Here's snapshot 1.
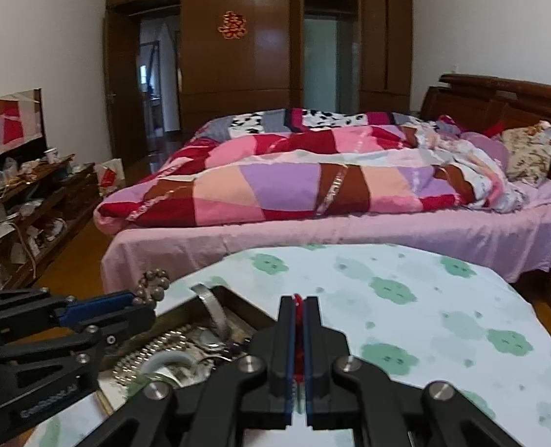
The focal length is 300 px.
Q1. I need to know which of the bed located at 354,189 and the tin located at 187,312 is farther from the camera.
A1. the bed

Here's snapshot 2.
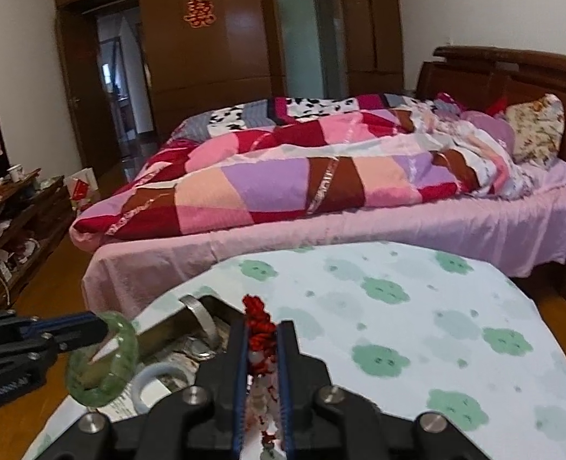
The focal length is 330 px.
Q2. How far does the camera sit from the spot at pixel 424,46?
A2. 2.644 metres

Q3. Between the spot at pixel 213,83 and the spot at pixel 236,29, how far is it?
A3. 0.610 metres

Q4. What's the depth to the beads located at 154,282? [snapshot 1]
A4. 0.203 metres

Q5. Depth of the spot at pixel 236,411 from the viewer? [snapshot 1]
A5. 0.061 metres

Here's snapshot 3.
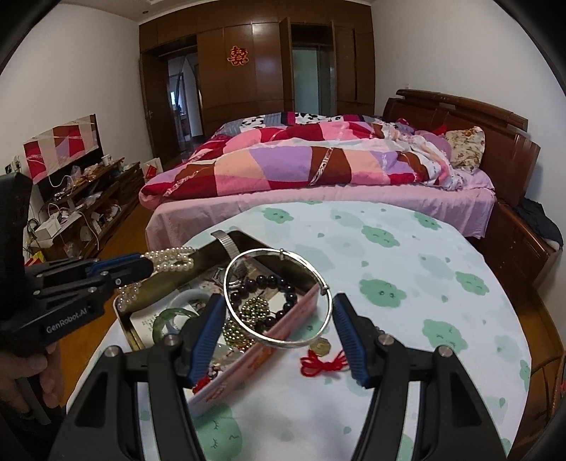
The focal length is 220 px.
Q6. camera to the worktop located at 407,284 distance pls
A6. 0.258 metres

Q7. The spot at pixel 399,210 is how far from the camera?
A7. 0.393 metres

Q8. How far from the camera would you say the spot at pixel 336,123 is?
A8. 1.119 metres

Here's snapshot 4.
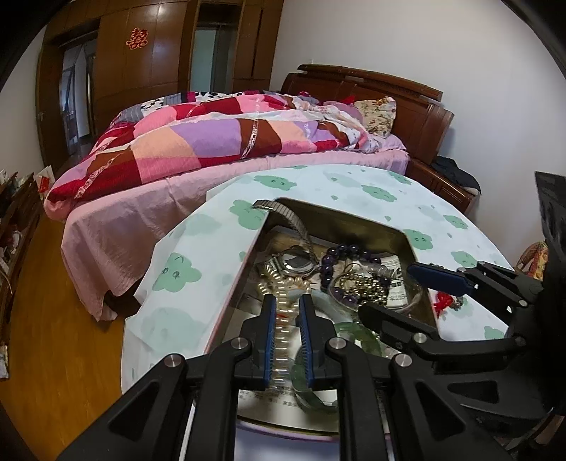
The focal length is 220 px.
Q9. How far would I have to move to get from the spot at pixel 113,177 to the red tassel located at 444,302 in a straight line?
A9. 0.817 metres

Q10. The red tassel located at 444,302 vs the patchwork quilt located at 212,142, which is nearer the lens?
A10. the red tassel

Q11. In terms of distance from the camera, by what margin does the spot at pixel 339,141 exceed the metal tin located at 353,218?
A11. 0.822 metres

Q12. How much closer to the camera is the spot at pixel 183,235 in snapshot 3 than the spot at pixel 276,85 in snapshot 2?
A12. 2.187 metres

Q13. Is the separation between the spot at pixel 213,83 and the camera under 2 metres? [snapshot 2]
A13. no

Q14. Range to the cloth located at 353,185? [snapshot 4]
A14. 0.371 metres

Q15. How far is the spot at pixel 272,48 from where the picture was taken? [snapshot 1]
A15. 2.859 metres

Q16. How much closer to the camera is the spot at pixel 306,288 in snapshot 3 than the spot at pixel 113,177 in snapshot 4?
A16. 0.239 metres

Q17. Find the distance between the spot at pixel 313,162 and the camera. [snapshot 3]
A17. 0.837 metres

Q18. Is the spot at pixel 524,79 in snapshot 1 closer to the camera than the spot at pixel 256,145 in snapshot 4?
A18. no

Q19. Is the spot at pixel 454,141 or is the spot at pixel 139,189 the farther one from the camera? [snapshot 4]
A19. the spot at pixel 454,141

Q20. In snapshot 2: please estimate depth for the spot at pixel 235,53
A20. 2.928 metres

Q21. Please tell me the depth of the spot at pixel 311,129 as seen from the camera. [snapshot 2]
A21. 1.240 metres

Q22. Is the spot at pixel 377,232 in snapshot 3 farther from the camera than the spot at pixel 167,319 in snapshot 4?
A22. yes

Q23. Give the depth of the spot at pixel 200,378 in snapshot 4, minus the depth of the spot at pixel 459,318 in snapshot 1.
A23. -0.262 metres

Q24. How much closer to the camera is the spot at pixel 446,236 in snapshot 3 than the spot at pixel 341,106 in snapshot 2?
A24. 1.765 metres

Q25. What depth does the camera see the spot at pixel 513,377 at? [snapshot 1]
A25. 0.224 metres

